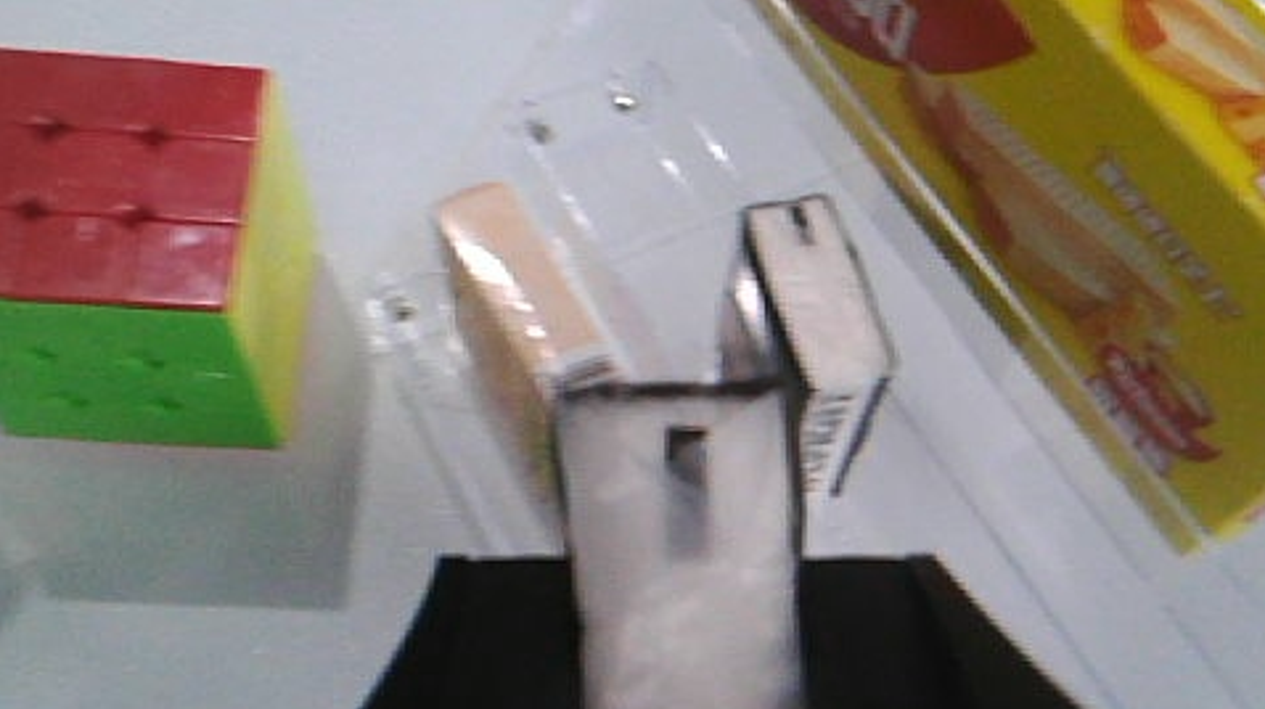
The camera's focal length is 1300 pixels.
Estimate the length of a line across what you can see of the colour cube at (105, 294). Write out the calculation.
True size ≈ 12.2 cm
Edges: (95, 437), (123, 60)
Apparent size = √((123 - 95)² + (437 - 60)²) = 378 px
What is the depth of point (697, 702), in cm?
9.7
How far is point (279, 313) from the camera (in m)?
0.420
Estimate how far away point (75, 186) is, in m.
0.379
